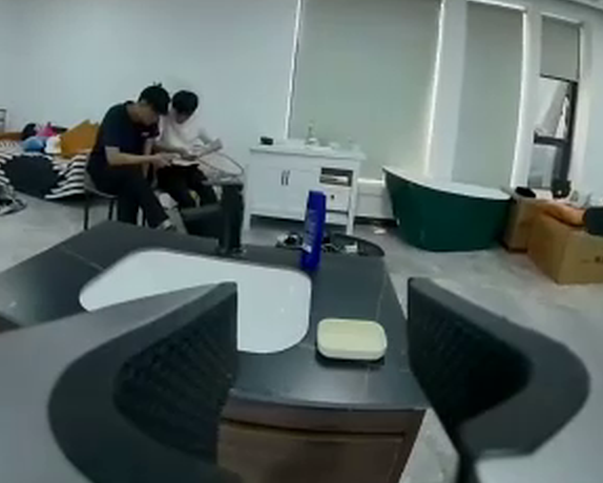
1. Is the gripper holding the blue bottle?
No, it's standing on the counter.
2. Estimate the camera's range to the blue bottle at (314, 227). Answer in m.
0.78 m
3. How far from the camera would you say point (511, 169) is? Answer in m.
3.24 m
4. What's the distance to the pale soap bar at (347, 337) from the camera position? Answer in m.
0.55 m
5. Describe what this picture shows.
A gripper with two black fingers faces a dark counter with a white sink, a blue bottle and a pale soap-like block, while two people sit in the room behind near a white cabinet and a dark green bathtub.
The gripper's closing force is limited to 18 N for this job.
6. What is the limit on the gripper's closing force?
The closing force is limited to 18 N.
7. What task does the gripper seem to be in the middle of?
It seems to be reaching toward the items on a dark sink counter, perhaps to pick one up or move it.
